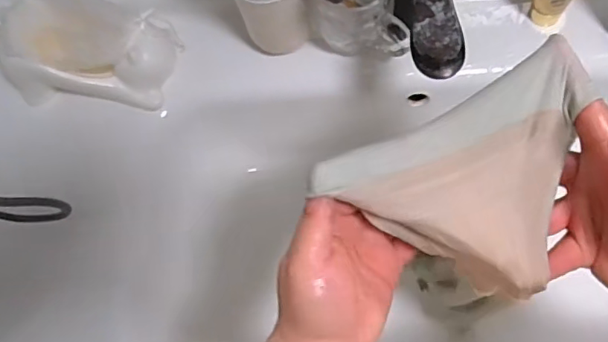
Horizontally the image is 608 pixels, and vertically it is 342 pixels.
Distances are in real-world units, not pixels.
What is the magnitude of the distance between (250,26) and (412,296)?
0.328 metres

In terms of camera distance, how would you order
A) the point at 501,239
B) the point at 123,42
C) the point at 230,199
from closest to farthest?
the point at 501,239 < the point at 123,42 < the point at 230,199

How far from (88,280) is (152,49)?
0.227 meters

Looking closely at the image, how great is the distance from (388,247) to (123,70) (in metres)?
0.330

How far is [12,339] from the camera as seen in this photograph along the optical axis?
1.692ft

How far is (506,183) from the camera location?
11.79 inches

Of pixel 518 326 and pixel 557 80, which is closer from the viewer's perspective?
pixel 557 80

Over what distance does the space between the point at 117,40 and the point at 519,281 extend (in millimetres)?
420

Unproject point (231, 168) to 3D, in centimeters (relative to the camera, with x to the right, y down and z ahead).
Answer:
(-7.7, -0.3, 61.4)

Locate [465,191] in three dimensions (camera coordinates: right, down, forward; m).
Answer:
(0.092, 0.011, 0.301)

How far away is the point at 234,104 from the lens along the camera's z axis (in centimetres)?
60.7

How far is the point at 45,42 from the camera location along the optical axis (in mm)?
529

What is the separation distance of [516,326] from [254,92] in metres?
0.373

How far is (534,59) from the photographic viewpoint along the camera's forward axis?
307 mm

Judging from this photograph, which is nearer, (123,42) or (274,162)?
(123,42)

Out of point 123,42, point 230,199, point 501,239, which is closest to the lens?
point 501,239

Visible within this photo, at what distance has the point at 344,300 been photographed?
12.43 inches

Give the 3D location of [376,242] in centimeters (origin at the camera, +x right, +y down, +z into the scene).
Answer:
(4.8, 4.7, 35.5)

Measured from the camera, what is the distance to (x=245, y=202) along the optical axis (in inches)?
23.98

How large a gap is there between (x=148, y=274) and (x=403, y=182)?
1.117 feet

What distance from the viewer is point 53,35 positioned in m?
0.528

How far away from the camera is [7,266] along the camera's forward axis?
532 millimetres
